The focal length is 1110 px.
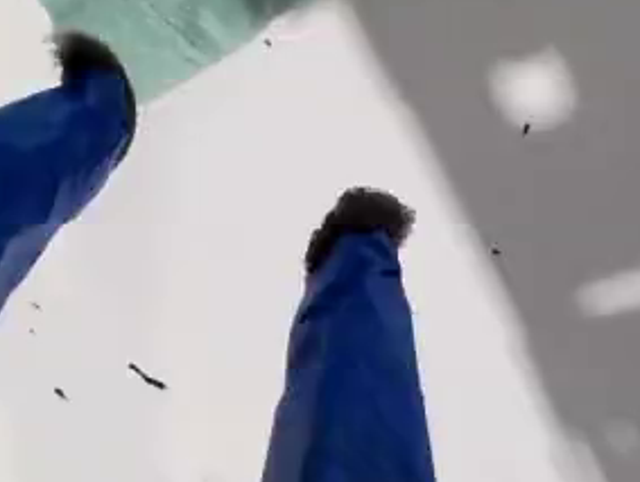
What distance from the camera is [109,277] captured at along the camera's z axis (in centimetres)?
25.8

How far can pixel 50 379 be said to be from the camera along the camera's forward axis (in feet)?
0.935

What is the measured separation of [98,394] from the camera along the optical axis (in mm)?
281

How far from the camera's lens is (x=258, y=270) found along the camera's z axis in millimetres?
240

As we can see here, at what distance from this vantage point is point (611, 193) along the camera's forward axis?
0.199m

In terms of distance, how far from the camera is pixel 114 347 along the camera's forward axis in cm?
27.1

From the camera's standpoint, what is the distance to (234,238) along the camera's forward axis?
23.8 cm

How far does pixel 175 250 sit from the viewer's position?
0.246m
